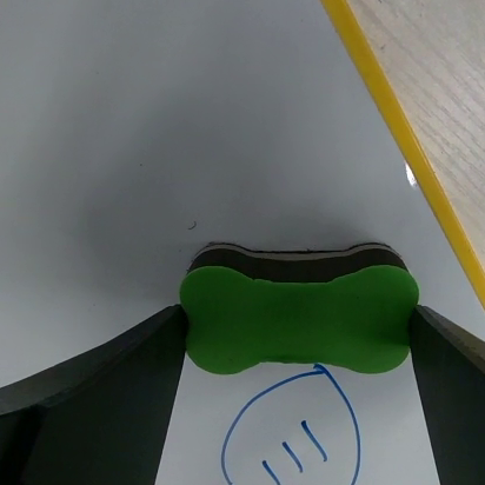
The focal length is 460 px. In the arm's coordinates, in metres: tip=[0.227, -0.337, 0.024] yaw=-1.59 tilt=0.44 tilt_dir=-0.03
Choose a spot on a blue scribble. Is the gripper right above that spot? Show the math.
Blue scribble: at (305, 425)
Going straight down, the gripper lands at: (296, 314)
Error right in the image: about 0.003 m
Error up in the image: about -0.062 m
Image right, in the arm's axes = (cos(yaw), sin(yaw)) = (cos(-1.59), sin(-1.59)) = (-0.019, -1.000)
Image up, in the arm's axes = (-sin(yaw), cos(yaw)) = (1.000, -0.019)
Move = error right * image right + error up * image up = 0.003 * (-0.019, -1.000) + (-0.062) * (1.000, -0.019) = (-0.062, -0.002) m
Target = tip + move = (0.227, -0.337) + (-0.062, -0.002) = (0.165, -0.339) m
Length of the move = sqrt((-0.062)^2 + (-0.002)^2) = 0.062 m
Lined up (within 0.02 m)? 0.062 >= 0.02, so no
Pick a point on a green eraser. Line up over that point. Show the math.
Green eraser: at (329, 307)
Going straight down, the gripper lands at: (296, 314)
Error right in the image: about 0.010 m
Error up in the image: about 0.006 m
Image right, in the arm's axes = (cos(yaw), sin(yaw)) = (cos(-1.59), sin(-1.59)) = (-0.019, -1.000)
Image up, in the arm's axes = (-sin(yaw), cos(yaw)) = (1.000, -0.019)
Move = error right * image right + error up * image up = 0.010 * (-0.019, -1.000) + 0.006 * (1.000, -0.019) = (0.006, -0.010) m
Target = tip + move = (0.227, -0.337) + (0.006, -0.010) = (0.233, -0.347) m
Length of the move = sqrt(0.006^2 + (-0.010)^2) = 0.012 m
Lined up before moving (within 0.02 m)? 0.012 < 0.02, so yes
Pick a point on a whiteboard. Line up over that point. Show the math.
Whiteboard: at (119, 124)
Going straight down, the gripper lands at: (296, 314)
Error right in the image: about -0.051 m
Error up in the image: about 0.059 m
Image right, in the arm's axes = (cos(yaw), sin(yaw)) = (cos(-1.59), sin(-1.59)) = (-0.019, -1.000)
Image up, in the arm's axes = (-sin(yaw), cos(yaw)) = (1.000, -0.019)
Move = error right * image right + error up * image up = -0.051 * (-0.019, -1.000) + 0.059 * (1.000, -0.019) = (0.060, 0.050) m
Target = tip + move = (0.227, -0.337) + (0.060, 0.050) = (0.287, -0.287) m
Length of the move = sqrt(0.060^2 + 0.050^2) = 0.078 m
Lined up before moving (within 0.02 m)? 0.078 >= 0.02, so no
